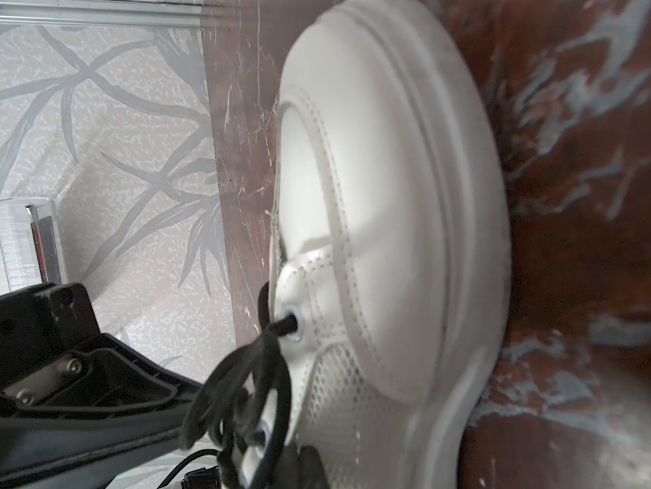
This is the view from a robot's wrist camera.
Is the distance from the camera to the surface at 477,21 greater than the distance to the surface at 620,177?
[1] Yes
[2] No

[1]

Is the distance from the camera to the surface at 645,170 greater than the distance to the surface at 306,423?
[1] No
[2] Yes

[1]

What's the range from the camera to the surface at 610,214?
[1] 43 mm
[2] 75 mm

[2]

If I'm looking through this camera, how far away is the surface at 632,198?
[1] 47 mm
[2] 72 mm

[2]

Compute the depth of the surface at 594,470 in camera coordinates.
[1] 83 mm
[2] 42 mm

[1]

